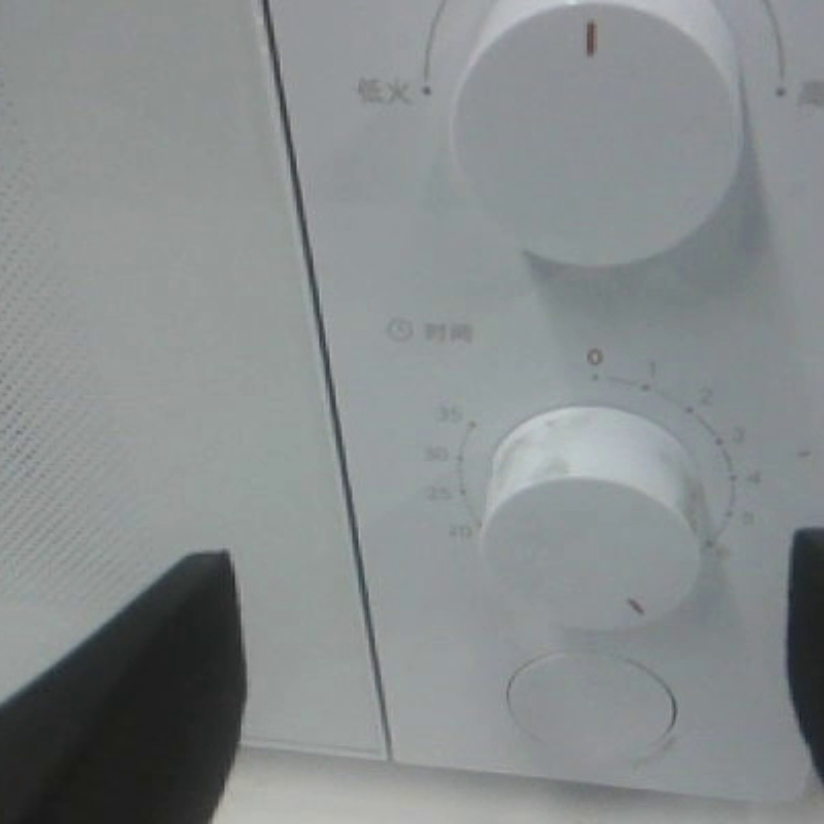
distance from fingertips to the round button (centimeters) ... 11.3
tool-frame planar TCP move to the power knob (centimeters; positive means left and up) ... [-1.2, +5.4]
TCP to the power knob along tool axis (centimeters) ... 2.6
